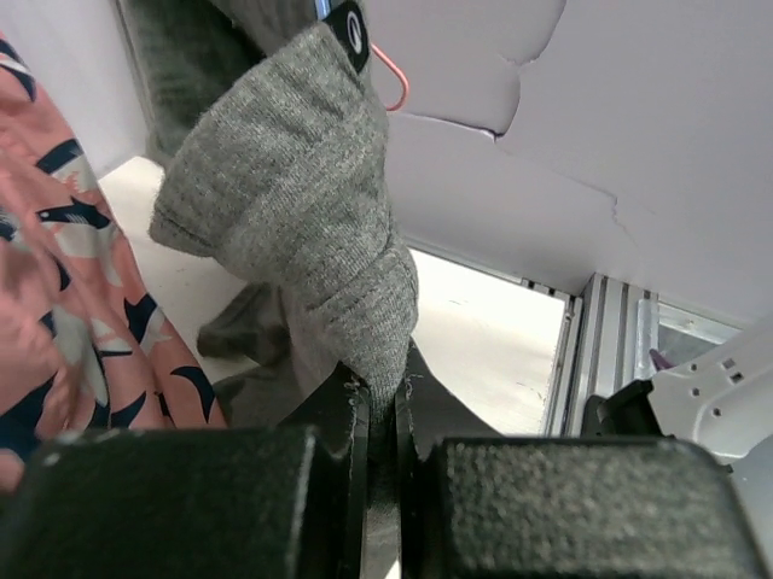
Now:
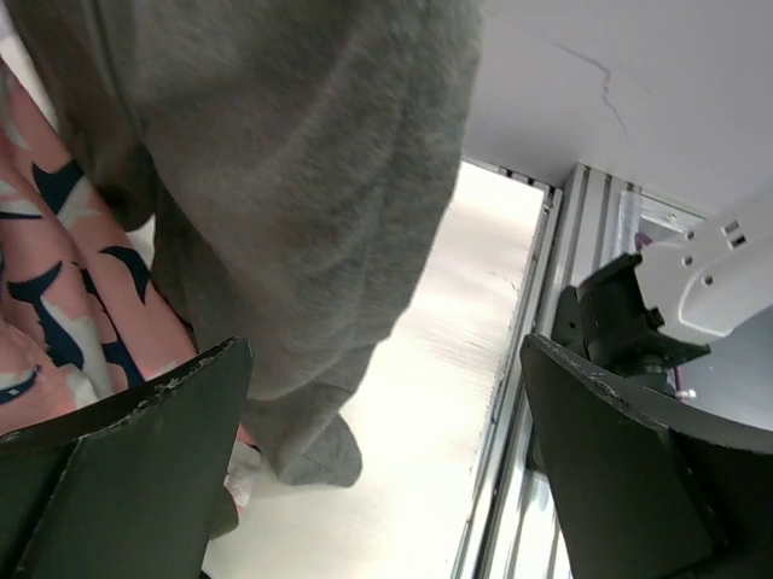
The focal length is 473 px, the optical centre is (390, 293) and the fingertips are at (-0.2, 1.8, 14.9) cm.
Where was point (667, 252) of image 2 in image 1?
[675, 382]
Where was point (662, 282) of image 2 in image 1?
[674, 411]
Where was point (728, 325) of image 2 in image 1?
[744, 449]
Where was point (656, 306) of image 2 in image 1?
[672, 433]
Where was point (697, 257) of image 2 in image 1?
[703, 389]
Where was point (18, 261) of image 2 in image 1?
[114, 393]
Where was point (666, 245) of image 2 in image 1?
[673, 374]
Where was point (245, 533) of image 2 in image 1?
out of view
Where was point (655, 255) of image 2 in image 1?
[664, 383]
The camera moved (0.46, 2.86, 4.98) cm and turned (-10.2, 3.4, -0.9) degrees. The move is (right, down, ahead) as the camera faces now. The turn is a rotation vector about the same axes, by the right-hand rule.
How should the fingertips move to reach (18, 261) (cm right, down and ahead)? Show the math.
Match in image 1: (114, 393)
Lens distortion: small
Without the rotation = (114, 393) rotated by (10.2, -3.4, 0.9) degrees = (80, 305)
Shift in x = 80 - 18 = 62 px
Pixels from centre = 80 - 390 = -310 px
Depth = (focal length * move right - pixels from centre * move ahead) / shift = (473 * 0.46 - (-310) * 4.98) / 62 = (217.58 - (-1543.8)) / 62 = 1761.38 / 62 = 28.4 cm
Right of the camera ≈ -22.6 cm
Down from the camera ≈ -2.0 cm
Offset = (right, down, depth) - fingertips = (-22.6, -2.0, 28.4) - (-0.2, 1.8, 14.9) = (-22.4, -3.8, 13.5) cm
Between the fingers? no
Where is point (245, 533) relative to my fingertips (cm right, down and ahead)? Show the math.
Match in image 1: out of view, so can't triangulate
Depth ≈ 34.0 cm
Right of the camera ≈ -10.5 cm
Down from the camera ≈ 17.5 cm
Offset = (right, down, depth) - fingertips = (-10.5, 17.5, 34.0) - (-0.2, 1.8, 14.9) = (-10.3, 15.7, 19.1) cm
Between the fingers? no
